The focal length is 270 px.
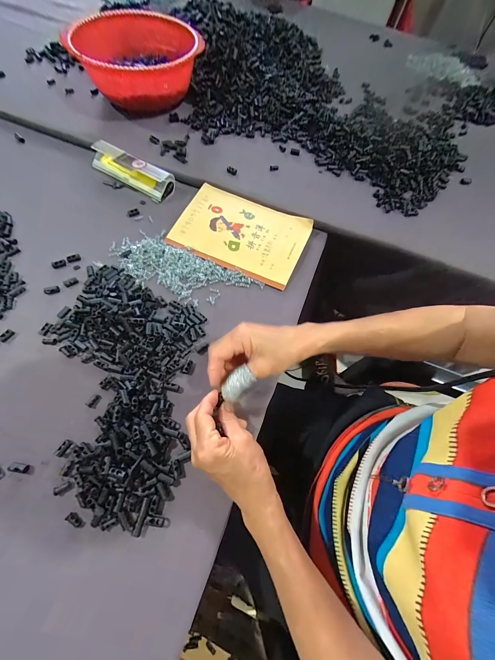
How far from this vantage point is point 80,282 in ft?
1.325

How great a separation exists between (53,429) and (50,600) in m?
0.182

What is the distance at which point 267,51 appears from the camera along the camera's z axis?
0.673 m

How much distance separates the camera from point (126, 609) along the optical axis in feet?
0.983

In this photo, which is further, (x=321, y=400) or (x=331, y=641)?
(x=321, y=400)

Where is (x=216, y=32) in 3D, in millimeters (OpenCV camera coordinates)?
(-66, -622, 598)

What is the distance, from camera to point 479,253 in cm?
64.9

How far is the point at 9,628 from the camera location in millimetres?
255

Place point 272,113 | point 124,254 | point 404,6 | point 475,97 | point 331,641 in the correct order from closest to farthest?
point 331,641 < point 124,254 < point 272,113 < point 475,97 < point 404,6

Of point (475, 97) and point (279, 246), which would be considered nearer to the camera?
point (279, 246)

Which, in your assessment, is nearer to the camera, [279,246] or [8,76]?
[279,246]

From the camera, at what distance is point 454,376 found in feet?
1.301

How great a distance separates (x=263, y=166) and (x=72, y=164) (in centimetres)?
35.9

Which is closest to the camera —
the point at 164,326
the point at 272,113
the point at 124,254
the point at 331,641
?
the point at 331,641

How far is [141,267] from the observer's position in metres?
0.419

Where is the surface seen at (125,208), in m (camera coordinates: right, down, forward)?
(-0.214, -0.211, 0.482)

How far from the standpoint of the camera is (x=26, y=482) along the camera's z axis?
0.289 m

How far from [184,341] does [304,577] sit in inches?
11.09

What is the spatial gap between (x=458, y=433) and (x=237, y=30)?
867mm

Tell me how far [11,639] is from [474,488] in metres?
0.443

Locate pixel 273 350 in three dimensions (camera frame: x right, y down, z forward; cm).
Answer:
(2.8, 2.3, 28.8)

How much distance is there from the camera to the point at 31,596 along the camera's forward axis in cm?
27.5

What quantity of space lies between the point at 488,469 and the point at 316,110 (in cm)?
68.2
